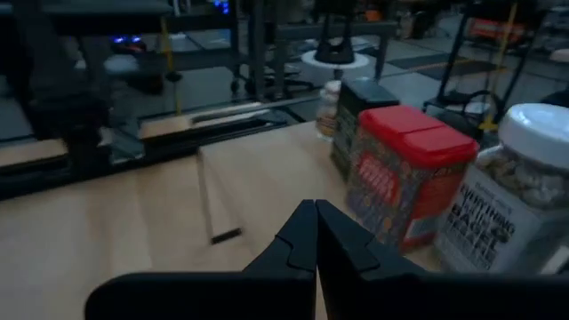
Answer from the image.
[INFO] farther from lens, the spot at pixel (426,52) or the spot at pixel (260,29): the spot at pixel (426,52)
[INFO] distance between the spot at pixel (323,58) and the spot at pixel (22,276): 5.1 feet
[INFO] the spot at pixel (323,58) distance from viewpoint: 5.3 feet
[INFO] sensor-to-spot at pixel (315,91) distance: 9.7 feet
